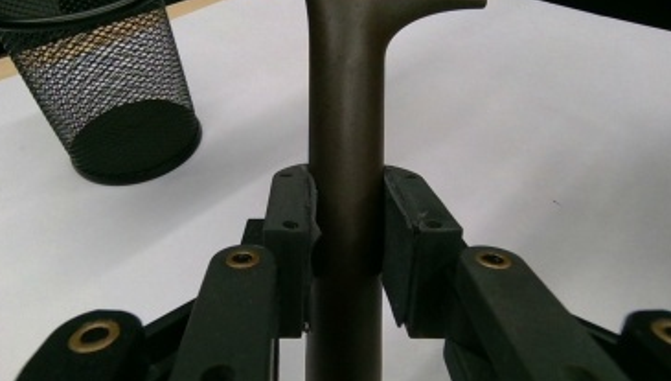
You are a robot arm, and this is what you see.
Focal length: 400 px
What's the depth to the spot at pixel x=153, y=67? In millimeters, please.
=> 204 mm or so.
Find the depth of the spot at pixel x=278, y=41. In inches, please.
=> Depth: 14.4 in.
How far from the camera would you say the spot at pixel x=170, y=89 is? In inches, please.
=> Depth: 8.6 in.
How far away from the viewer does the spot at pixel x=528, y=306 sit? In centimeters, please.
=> 6.1 cm or so.
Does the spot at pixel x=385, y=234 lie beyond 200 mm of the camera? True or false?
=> False.
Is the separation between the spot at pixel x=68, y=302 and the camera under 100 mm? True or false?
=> False.
